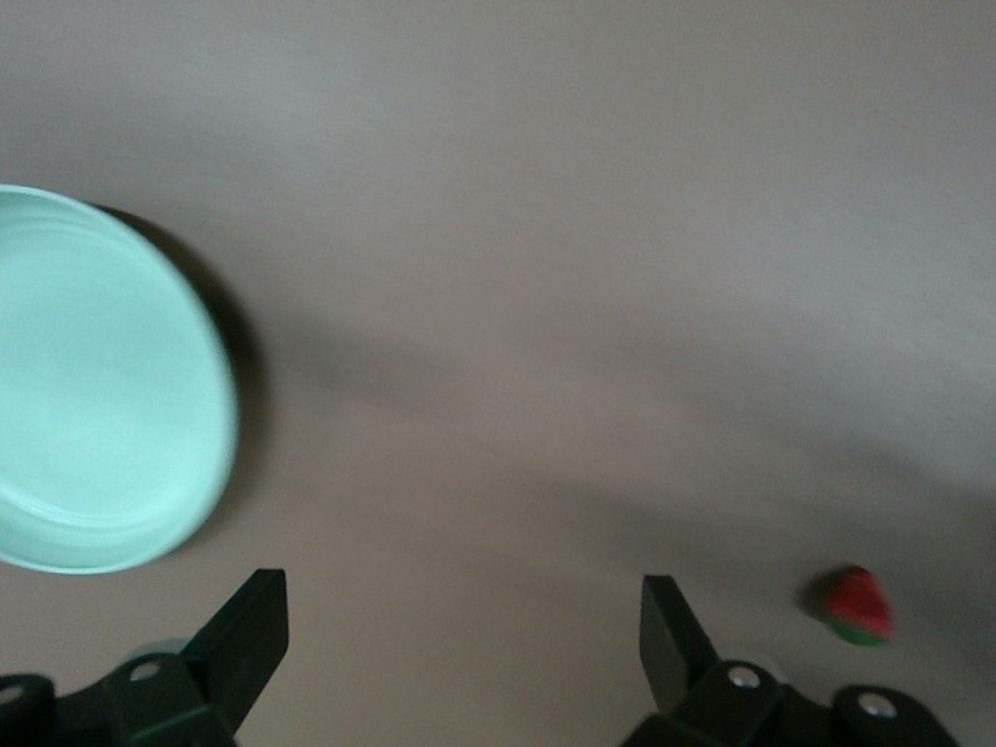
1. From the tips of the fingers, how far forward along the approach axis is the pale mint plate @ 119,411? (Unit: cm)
15.6
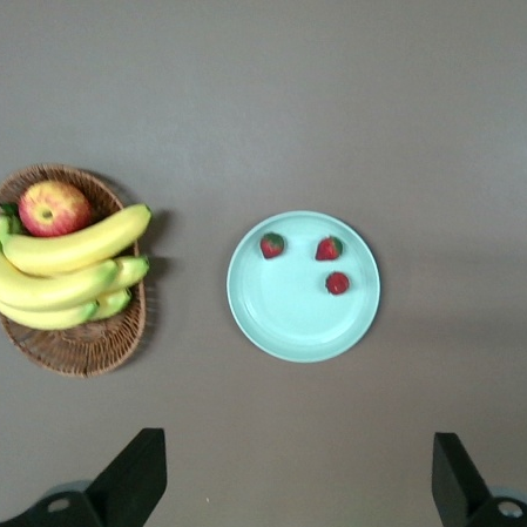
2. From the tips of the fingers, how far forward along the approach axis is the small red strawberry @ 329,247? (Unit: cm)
41.9
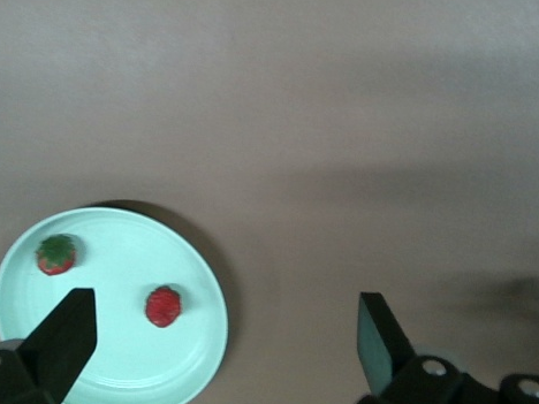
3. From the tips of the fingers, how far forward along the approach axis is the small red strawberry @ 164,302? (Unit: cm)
19.4
